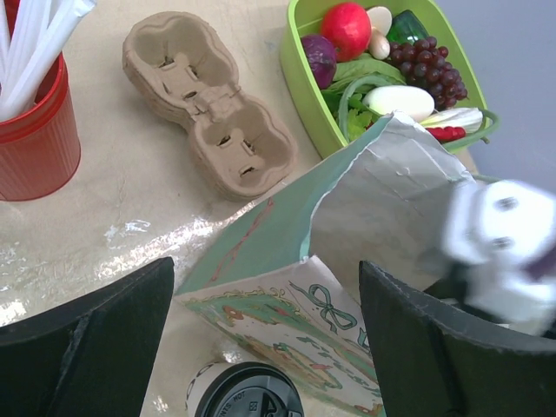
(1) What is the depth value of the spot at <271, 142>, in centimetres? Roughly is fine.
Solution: 39 centimetres
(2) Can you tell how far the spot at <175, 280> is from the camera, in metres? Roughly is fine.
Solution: 0.37 metres
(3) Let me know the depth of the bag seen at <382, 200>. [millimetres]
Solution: 236 millimetres
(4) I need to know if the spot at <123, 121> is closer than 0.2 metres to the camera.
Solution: No
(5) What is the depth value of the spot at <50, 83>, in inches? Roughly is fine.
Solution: 9 inches
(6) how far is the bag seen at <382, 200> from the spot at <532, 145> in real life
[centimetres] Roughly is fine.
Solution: 57 centimetres
